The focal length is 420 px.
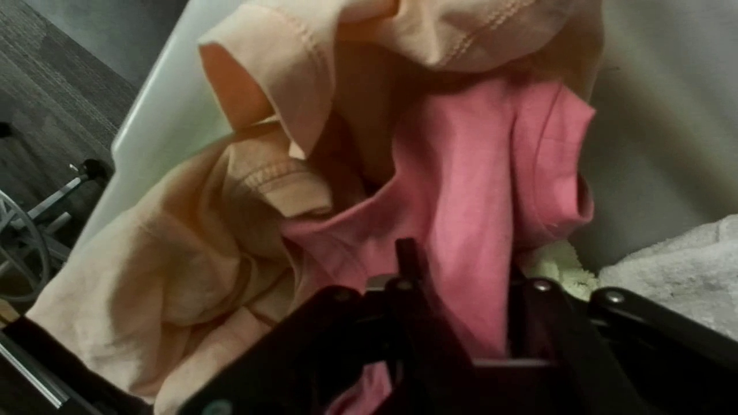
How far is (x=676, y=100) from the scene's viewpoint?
182mm

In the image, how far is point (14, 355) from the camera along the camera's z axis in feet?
5.69

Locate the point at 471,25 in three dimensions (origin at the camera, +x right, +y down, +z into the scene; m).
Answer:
(0.029, -0.053, 0.122)

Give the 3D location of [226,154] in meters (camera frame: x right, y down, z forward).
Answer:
(-0.054, -0.021, 0.157)

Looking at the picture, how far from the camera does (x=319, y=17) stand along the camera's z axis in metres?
0.10

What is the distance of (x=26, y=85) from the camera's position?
154.0cm

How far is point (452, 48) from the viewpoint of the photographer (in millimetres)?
129

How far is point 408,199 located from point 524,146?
0.148ft

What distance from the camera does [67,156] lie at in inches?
63.77

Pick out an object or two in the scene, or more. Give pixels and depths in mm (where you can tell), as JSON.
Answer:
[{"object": "pink garment", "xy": [473, 172], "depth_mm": 138}, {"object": "white garment", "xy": [686, 277]}]

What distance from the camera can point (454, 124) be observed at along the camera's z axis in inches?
5.65

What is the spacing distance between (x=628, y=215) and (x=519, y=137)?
10.8 cm

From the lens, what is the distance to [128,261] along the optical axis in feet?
0.51

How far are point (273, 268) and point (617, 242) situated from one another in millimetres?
173

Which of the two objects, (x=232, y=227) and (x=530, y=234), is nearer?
(x=530, y=234)

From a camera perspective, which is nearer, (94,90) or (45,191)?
(94,90)

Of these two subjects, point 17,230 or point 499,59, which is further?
point 17,230

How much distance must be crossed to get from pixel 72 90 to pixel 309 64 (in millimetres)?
1788
